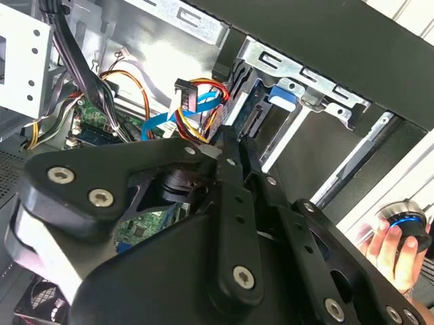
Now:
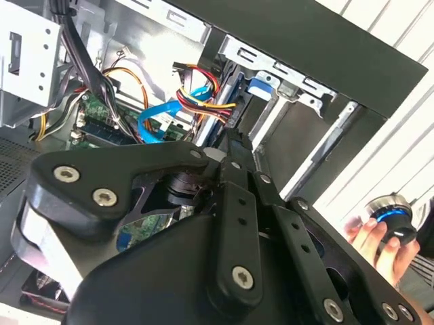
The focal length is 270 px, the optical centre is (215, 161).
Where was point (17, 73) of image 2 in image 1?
[2, 81]
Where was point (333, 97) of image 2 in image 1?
[366, 107]
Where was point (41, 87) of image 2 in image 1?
[30, 97]
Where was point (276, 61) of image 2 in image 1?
[303, 67]
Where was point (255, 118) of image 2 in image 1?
[275, 130]
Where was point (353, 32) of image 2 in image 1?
[397, 33]
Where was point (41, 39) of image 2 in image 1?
[29, 42]
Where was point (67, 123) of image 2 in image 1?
[61, 130]
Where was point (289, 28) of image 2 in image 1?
[322, 29]
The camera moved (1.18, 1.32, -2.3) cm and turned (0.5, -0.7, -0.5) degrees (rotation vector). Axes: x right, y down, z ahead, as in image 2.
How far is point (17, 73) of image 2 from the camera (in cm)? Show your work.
Match in image 1: (2, 81)
Lens distortion: small
Without the rotation = (2, 81) rotated by (-0.5, 0.7, 0.5) degrees = (9, 82)
Parallax in y = 82 - 73 = 9 px, too small to triangulate
Depth ≈ 18.4 cm
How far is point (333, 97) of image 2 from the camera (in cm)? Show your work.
Match in image 1: (366, 107)
Lens distortion: small
Without the rotation = (366, 107) rotated by (-0.5, 0.7, 0.5) degrees = (371, 110)
Parallax in x = 371 - 333 = 38 px
Pixels from centre = 371 - 215 = 156 px
Depth = (focal length × move right - pixels from centre × move ahead) / parallax = (270 × 1.18 - 156 × (-2.3)) / 38 = (318.6 - (-358.8)) / 38 = 677.4 / 38 = 17.8 cm
